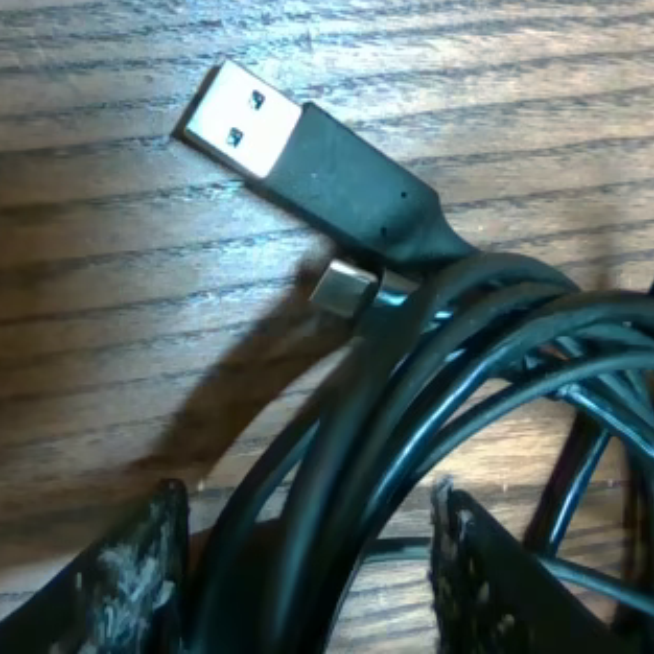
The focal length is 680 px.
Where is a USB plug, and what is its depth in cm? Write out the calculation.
Position in the image: (312, 166)
Opposite edges: (305, 219), (358, 139)
Size in pixels = sqrt((358 - 305)^2 + (219 - 139)^2) = 96 px
Actual size: about 1.4 cm
Distance = focal length * actual size / size in pixels = 680 * 1.4 / 96 = 9.9 cm
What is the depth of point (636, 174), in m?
0.122
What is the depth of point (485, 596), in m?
0.068
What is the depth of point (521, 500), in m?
0.123
